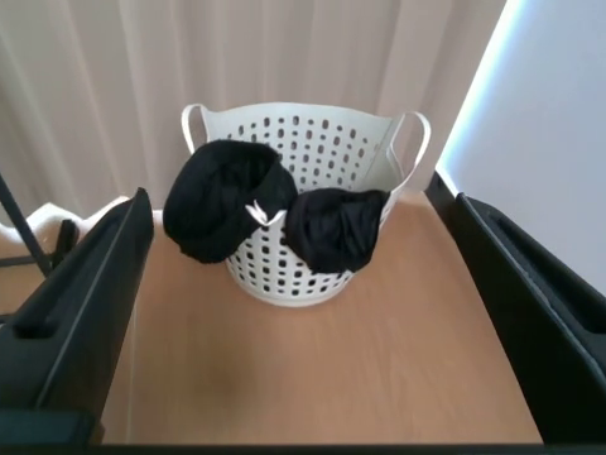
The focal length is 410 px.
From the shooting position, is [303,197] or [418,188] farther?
[418,188]

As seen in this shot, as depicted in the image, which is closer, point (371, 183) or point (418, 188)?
point (371, 183)

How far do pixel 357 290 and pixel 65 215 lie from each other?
0.79 metres

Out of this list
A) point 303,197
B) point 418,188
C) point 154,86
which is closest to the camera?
point 303,197

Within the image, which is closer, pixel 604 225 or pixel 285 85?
pixel 604 225

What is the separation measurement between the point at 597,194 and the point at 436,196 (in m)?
0.49

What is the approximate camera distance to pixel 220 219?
0.67 meters

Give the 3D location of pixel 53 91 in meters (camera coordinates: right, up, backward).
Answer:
(-0.509, 0.278, -0.802)

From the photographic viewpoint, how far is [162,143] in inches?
37.34

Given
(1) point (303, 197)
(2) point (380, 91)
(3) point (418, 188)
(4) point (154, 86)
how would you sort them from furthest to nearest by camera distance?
(3) point (418, 188)
(2) point (380, 91)
(4) point (154, 86)
(1) point (303, 197)

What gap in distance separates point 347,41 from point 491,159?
43.1 cm

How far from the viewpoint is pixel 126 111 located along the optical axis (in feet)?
2.85

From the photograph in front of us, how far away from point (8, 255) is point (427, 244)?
1.08m

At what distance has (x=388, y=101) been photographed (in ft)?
3.27

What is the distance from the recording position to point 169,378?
2.617 ft

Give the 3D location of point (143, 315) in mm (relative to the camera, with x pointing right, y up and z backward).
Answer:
(-352, -194, -884)

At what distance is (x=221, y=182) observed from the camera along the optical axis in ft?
2.26

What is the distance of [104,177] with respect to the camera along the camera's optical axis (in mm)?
1020

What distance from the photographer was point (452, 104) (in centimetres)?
102.2

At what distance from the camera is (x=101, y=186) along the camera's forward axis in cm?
102.5

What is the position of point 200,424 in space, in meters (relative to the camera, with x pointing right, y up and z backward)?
(-0.190, -0.363, -0.745)

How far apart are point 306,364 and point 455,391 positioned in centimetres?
30.0

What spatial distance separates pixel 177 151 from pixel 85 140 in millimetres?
211
